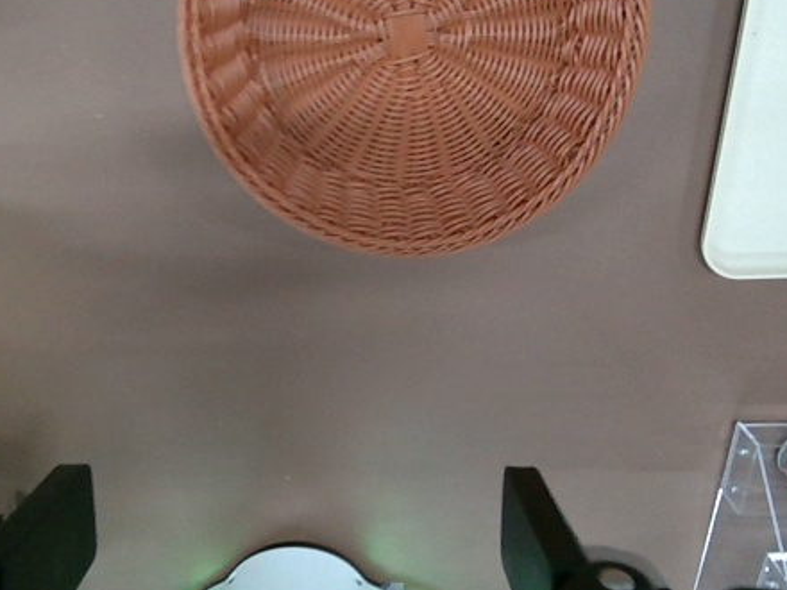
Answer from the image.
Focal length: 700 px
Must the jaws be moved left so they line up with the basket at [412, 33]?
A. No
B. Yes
A.

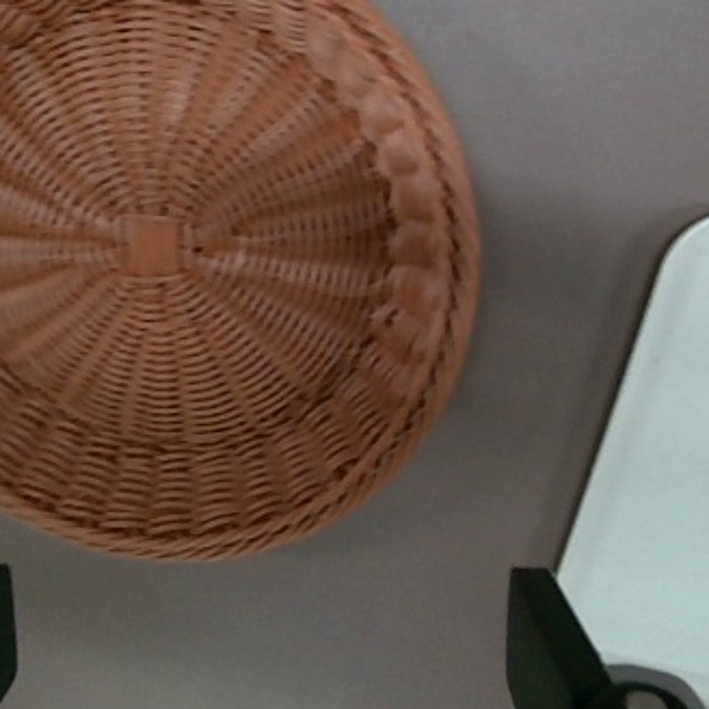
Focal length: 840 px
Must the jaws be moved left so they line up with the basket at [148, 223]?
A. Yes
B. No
A.

